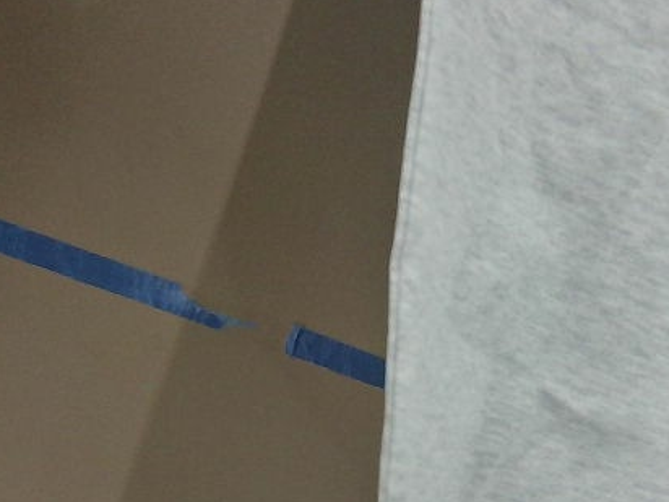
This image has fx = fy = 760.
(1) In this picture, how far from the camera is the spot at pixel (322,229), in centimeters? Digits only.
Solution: 24.3
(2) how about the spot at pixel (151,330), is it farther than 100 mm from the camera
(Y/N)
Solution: Y
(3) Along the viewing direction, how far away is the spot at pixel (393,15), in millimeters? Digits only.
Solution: 237
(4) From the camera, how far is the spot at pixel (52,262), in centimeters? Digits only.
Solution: 23.1
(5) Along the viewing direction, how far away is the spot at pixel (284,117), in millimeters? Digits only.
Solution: 238
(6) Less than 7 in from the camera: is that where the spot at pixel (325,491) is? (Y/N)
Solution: N
